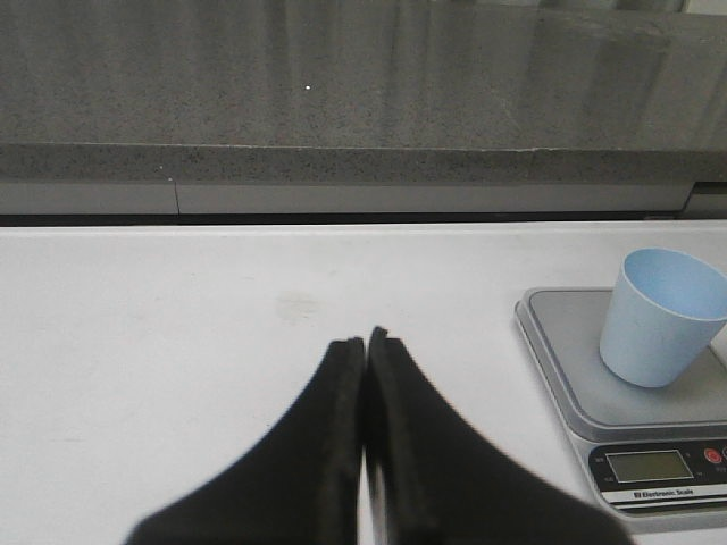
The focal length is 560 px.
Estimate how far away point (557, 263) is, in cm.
58.3
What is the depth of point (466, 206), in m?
0.628
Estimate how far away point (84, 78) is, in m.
0.644
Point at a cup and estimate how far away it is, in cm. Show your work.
Location: (652, 346)
Endpoints: (648, 386), (683, 253)
Size in pixels = √((683 − 648)² + (386 − 253)²) = 138 px
Real size ≈ 9.9 cm
Distance = focal length × real size ÷ size in pixels = 560 × 9.9 ÷ 138 = 40.2 cm
